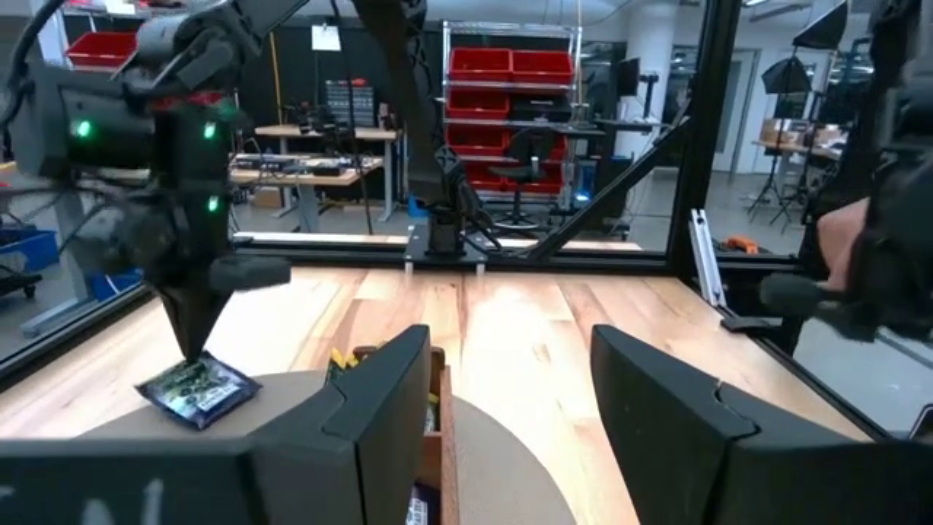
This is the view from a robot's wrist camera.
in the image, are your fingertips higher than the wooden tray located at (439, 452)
Yes.
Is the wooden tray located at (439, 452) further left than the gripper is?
yes
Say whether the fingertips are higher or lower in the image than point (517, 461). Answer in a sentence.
In the image, the fingertips appear higher than point (517, 461).
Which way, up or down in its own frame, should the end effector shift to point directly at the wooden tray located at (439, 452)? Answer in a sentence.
In the end effector's frame, the vertical direction toward the wooden tray located at (439, 452) is down.
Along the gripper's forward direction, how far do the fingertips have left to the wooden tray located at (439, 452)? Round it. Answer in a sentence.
Ignoring sideways offset, the wooden tray located at (439, 452) is ahead of the fingertips along the gripper's axis by 5 in.
